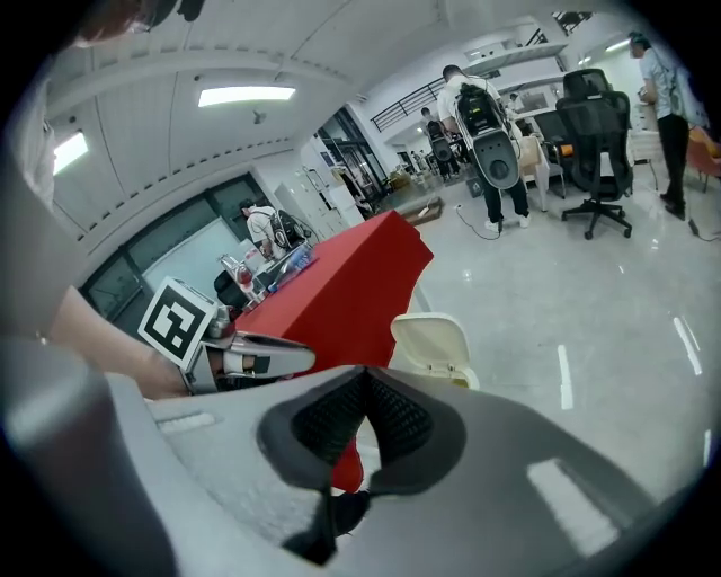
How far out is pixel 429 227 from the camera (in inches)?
95.02

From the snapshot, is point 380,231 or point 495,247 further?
point 495,247

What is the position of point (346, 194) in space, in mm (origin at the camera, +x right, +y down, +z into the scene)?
(-399, -1988, 3556)

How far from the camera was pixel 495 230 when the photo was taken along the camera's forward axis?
1411mm

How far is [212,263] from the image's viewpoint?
2263mm

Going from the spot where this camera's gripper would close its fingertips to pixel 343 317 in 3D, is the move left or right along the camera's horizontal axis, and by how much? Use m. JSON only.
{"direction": "left", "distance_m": 0.040}

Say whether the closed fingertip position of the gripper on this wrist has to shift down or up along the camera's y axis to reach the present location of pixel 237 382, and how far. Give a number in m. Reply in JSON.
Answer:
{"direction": "down", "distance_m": 0.060}

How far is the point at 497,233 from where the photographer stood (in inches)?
54.40

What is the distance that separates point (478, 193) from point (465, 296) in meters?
2.331

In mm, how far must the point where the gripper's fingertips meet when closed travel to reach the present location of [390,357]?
422

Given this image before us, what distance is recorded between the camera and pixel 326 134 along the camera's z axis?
4.175 meters

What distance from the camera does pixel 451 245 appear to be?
170.9cm

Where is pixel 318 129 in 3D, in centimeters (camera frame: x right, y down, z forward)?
(-97.8, -327.8, 281.6)

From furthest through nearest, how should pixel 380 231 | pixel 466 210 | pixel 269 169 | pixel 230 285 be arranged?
pixel 269 169
pixel 466 210
pixel 230 285
pixel 380 231

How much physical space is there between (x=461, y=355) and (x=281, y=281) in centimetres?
64.5

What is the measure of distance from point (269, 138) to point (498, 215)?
4.105 m

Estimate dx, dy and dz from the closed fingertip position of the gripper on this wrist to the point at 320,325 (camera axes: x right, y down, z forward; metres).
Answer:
(-0.081, 0.032, 0.223)

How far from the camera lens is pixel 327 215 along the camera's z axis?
126.73 inches

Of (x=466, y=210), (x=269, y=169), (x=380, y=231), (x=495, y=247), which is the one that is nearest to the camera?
(x=380, y=231)

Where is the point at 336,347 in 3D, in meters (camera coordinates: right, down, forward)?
(-0.059, 0.138, 0.344)

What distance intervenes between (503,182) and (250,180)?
160.43 inches

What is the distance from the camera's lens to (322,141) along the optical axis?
3.999 m

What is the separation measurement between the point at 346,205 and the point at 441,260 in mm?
2689

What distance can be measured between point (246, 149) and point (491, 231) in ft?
13.775

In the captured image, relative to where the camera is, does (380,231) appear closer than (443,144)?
Yes

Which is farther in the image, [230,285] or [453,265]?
[230,285]

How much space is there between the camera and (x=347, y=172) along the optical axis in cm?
391.9
